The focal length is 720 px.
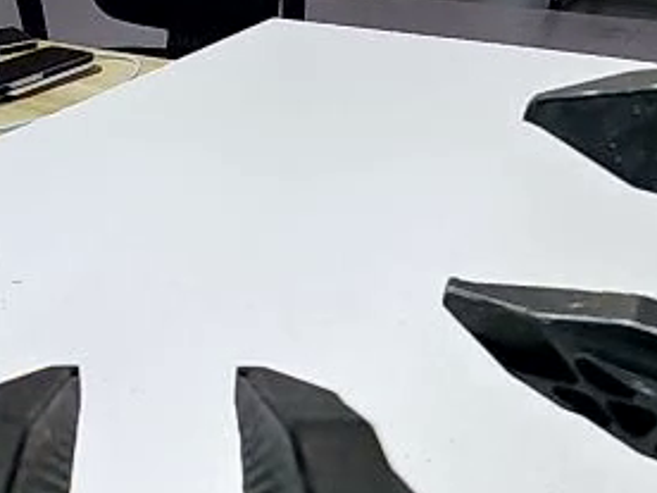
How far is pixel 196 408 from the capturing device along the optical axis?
0.300 meters

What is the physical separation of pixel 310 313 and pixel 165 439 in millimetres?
116

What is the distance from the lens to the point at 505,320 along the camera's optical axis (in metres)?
0.142

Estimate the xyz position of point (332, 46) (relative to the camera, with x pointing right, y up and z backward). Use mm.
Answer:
(-2, 196, -784)

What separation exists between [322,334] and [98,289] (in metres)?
0.120

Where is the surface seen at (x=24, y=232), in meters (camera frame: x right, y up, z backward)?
(-0.179, 0.012, -0.413)

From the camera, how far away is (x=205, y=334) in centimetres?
34.8

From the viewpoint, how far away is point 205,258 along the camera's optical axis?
0.410 meters

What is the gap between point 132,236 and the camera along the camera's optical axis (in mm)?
423

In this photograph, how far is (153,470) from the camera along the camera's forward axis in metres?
0.266

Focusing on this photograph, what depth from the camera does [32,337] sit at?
32.9cm

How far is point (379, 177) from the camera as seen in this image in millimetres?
522

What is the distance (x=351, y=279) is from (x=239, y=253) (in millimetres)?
65

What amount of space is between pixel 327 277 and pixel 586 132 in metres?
0.218

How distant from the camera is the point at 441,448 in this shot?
300 mm

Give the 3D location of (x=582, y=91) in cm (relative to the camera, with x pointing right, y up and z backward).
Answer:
(5.6, 3.4, -19.4)

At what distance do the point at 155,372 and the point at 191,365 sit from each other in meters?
0.018
